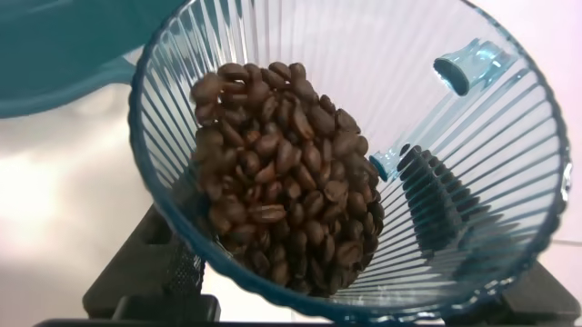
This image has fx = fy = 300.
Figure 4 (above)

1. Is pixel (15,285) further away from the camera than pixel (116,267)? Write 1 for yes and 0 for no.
1
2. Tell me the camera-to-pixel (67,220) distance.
18 cm
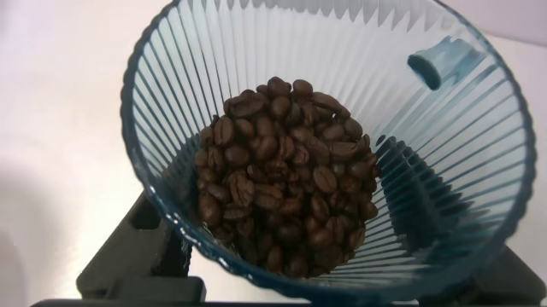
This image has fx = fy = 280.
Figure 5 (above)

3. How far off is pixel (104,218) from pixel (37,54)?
17 cm
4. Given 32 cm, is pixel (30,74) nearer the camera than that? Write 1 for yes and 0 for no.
1
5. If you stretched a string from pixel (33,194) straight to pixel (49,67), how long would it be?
11 cm
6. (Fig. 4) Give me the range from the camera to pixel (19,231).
16 cm
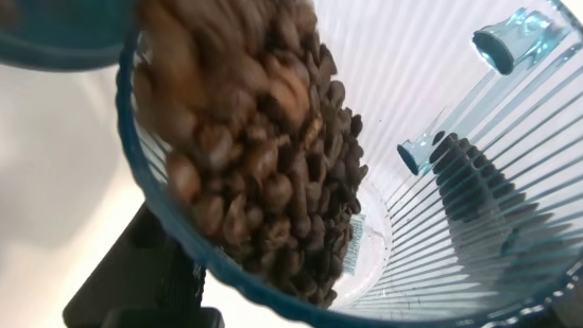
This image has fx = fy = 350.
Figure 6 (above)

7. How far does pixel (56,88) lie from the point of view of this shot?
18 cm
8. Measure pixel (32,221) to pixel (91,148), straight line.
5 cm
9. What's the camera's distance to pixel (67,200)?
21 cm
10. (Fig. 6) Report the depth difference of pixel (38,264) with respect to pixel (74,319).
14 cm
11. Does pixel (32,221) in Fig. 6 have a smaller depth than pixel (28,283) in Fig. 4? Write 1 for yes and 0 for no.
0
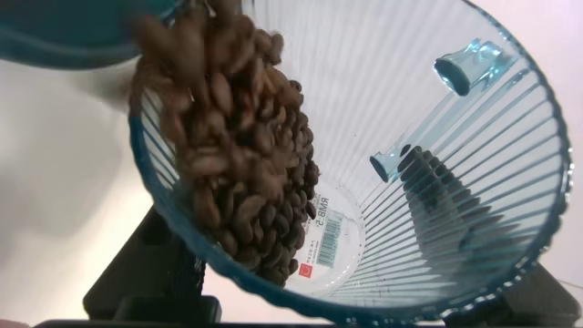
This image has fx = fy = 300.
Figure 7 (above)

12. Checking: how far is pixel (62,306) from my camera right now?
22 cm
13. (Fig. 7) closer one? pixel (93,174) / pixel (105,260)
pixel (93,174)
